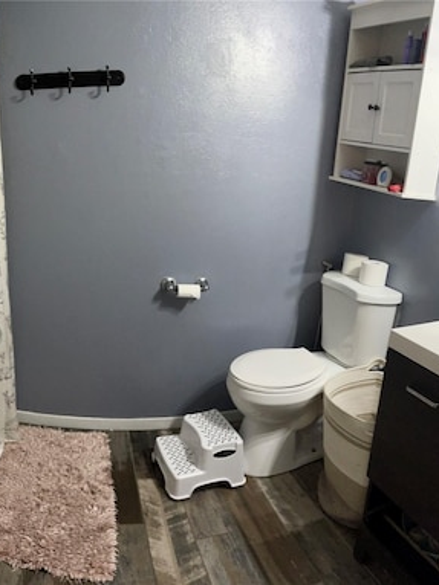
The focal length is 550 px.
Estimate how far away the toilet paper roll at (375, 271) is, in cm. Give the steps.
Edge pixels: (358, 275), (387, 275)
Real size ≈ 13.4 cm
Size in the image = 387 - 358 = 29 px
Distance = focal length * real size / size in the image = 550 * 13.4 / 29 = 254.1 cm
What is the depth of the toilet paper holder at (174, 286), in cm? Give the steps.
Edge pixels: (159, 285), (209, 285)
Real size ≈ 23.8 cm
Size in the image = 209 - 159 = 50 px
Distance = focal length * real size / size in the image = 550 * 23.8 / 50 = 261.8 cm
